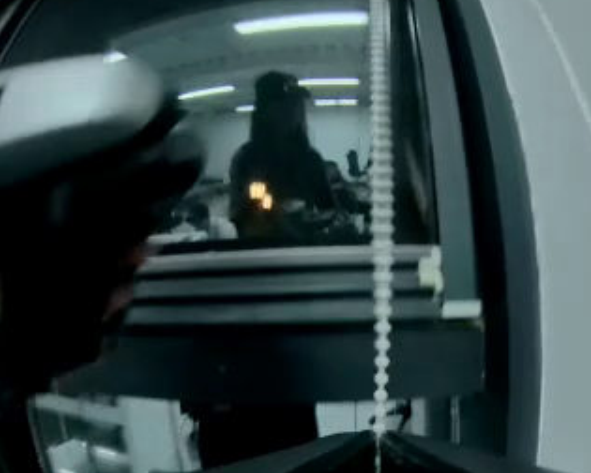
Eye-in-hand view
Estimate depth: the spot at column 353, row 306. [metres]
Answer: 0.208 m
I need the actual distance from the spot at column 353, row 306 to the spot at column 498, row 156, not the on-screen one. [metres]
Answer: 0.166 m
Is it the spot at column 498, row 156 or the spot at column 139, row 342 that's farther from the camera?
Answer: the spot at column 139, row 342
